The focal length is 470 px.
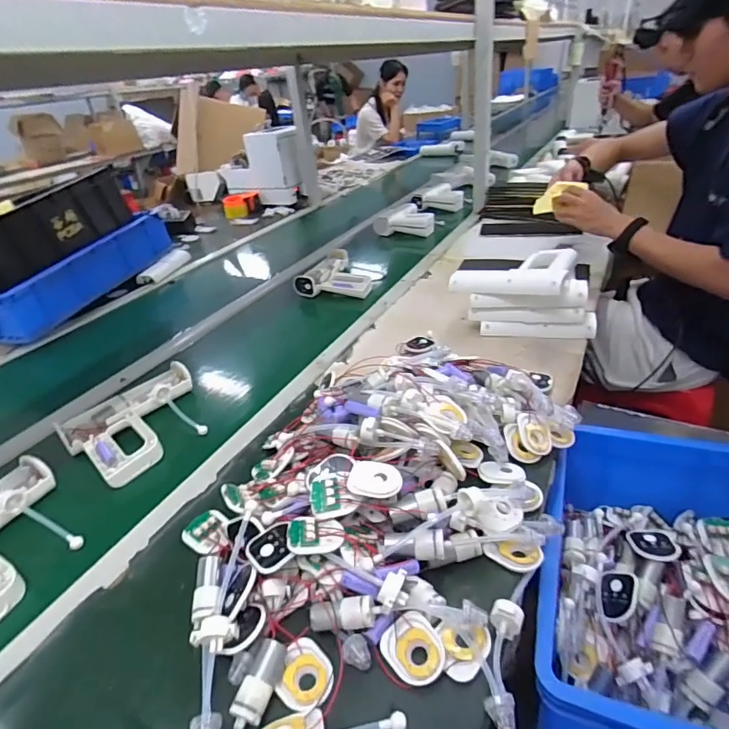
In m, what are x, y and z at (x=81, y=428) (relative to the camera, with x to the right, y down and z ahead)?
(-0.443, 0.100, 0.735)

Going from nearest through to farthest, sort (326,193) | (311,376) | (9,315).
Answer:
(311,376), (9,315), (326,193)

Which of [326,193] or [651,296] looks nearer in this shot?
[651,296]

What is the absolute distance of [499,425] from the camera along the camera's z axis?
2.164 feet

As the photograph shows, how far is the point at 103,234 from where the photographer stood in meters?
1.265

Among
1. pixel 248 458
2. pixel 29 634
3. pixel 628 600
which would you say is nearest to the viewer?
pixel 29 634

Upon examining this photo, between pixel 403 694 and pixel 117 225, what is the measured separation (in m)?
1.350

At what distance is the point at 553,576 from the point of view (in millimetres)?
543

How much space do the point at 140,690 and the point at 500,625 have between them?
0.330 metres

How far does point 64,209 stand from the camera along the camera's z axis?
3.912 ft

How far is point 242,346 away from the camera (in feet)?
3.971

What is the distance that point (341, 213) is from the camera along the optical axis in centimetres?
206.9

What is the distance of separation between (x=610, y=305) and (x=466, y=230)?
18.43 inches

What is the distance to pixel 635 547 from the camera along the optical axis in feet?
1.941

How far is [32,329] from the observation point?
1060 mm

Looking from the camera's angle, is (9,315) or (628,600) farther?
(9,315)

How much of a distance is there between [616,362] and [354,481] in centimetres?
91.0

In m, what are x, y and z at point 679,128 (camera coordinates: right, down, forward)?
(0.743, -0.557, 1.108)

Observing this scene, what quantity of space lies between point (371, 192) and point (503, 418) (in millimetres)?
2060

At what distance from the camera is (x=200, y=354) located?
110.7 cm

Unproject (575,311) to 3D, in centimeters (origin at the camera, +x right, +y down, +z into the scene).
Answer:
(37.9, -9.5, 84.5)

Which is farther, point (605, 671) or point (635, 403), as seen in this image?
point (635, 403)

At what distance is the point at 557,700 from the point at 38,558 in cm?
65.6
